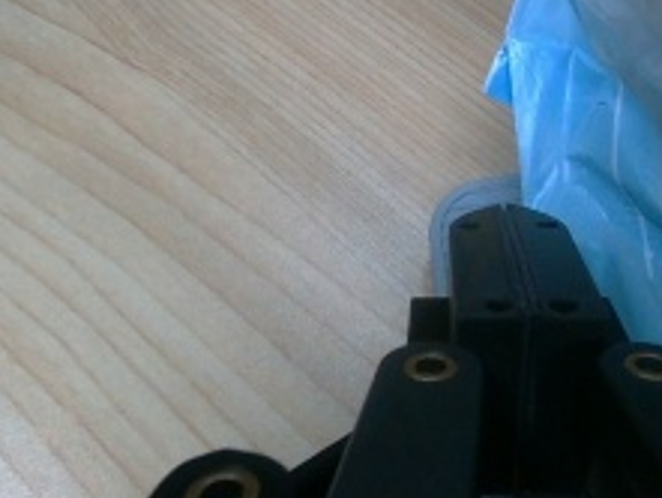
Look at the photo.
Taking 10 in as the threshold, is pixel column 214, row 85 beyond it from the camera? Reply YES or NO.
NO.
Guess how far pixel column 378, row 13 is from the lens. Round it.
0.17 m.
